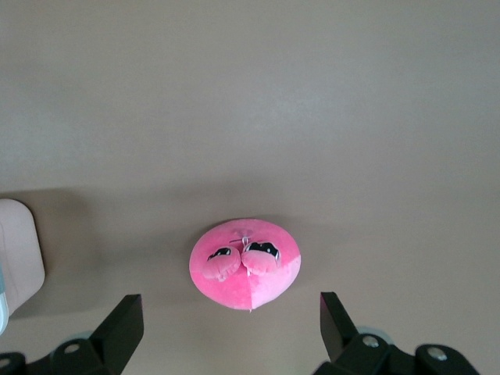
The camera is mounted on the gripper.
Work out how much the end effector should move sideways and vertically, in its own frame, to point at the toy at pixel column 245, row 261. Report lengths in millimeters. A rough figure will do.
Right: 5 mm, down: 71 mm.

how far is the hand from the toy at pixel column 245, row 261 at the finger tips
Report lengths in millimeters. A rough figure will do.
About 262 mm.

